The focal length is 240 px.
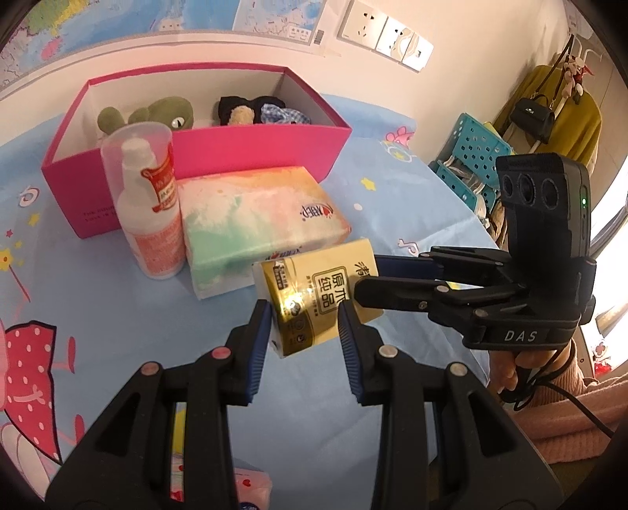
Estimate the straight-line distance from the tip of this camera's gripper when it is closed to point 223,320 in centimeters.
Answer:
7.4

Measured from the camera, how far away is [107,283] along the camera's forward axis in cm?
14.9

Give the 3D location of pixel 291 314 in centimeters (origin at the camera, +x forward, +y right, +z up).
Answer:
(11.9, -0.7, -3.4)

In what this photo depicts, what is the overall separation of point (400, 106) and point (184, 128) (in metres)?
0.50

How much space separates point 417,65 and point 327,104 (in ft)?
1.22

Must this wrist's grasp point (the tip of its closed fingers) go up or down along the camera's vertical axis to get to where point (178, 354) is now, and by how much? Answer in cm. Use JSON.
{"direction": "down", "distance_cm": 4.0}

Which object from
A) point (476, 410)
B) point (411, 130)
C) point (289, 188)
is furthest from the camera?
point (411, 130)

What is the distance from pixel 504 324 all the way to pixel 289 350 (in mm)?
107

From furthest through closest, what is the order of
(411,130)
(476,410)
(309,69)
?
(411,130), (309,69), (476,410)

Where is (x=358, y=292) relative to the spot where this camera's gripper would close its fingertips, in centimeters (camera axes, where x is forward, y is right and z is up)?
(0.1, 3.0, 1.0)

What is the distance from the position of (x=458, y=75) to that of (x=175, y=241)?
0.78 meters

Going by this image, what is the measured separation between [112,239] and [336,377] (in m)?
0.23

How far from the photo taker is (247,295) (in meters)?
0.19

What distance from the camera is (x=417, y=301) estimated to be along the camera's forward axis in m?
0.12

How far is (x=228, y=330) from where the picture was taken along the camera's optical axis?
165 millimetres

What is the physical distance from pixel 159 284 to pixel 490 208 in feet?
3.82

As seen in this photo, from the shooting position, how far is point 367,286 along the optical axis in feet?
0.42

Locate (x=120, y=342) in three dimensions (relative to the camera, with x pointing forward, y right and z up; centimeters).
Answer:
(12.8, -13.4, -6.9)

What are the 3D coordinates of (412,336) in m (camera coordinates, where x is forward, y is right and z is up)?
(0.205, 0.104, -0.086)

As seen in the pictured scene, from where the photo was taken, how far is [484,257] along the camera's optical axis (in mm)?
151

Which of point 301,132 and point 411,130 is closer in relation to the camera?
point 301,132

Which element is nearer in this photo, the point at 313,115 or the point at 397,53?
the point at 313,115

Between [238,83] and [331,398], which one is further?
[238,83]

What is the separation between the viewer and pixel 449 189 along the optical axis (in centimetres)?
43.3

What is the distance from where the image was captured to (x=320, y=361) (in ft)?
0.56

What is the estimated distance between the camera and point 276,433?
5.06 inches

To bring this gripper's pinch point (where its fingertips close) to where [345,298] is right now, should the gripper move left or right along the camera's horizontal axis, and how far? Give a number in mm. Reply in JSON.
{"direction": "right", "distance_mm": 24}
